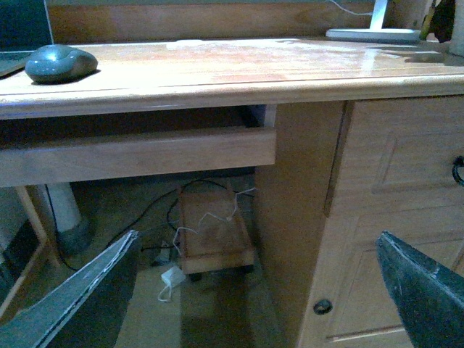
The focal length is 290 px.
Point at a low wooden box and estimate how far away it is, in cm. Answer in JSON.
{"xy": [214, 231], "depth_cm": 105.8}
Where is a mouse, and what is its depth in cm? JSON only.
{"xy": [61, 62], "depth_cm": 32.4}
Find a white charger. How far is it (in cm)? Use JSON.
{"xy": [173, 277], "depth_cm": 98.3}
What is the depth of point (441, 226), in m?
0.504
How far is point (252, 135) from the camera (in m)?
0.340
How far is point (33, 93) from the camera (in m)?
0.297
